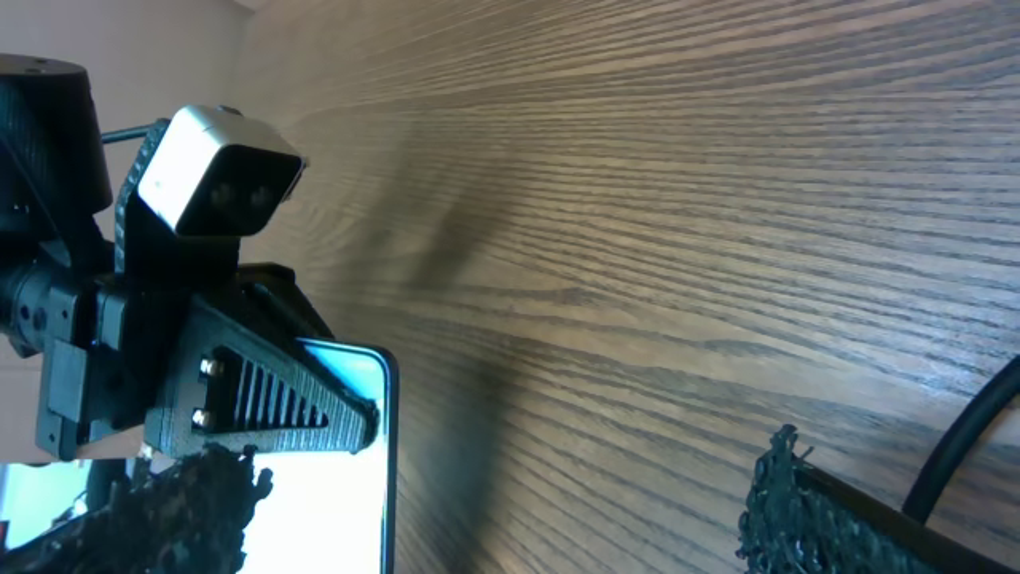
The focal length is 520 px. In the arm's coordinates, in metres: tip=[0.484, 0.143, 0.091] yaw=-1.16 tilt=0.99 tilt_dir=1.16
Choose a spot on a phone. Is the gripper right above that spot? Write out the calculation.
Phone: pixel (321, 528)
Spot straight below the gripper: (732, 447)
Gap right in the image ≈ -0.134 m
Gap up in the image ≈ -0.035 m
Image right, in the arm's axes = (cos(yaw), sin(yaw)) = (cos(-1.16), sin(-1.16)) = (0.399, -0.917)
Image up, in the arm's axes = (-sin(yaw), cos(yaw)) = (0.917, 0.399)
Move = gap right × image right + gap up × image up = -0.134 × (0.399, -0.917) + (-0.035) × (0.917, 0.399) = (-0.086, 0.109) m
New position = tip + move = (0.484, 0.143) + (-0.086, 0.109) = (0.398, 0.252) m
Distance to move = √((-0.086)² + 0.109²) = 0.139 m
Lined up (within 0.02 m)? 0.139 ≥ 0.02, so no
